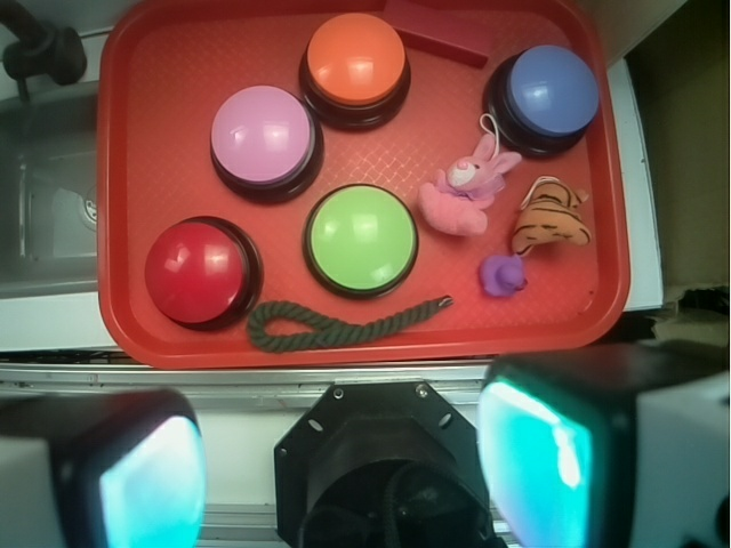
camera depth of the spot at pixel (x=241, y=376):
28.9 centimeters.
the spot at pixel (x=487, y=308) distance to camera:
29.6 centimeters.
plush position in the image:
(x=463, y=190)
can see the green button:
Yes.
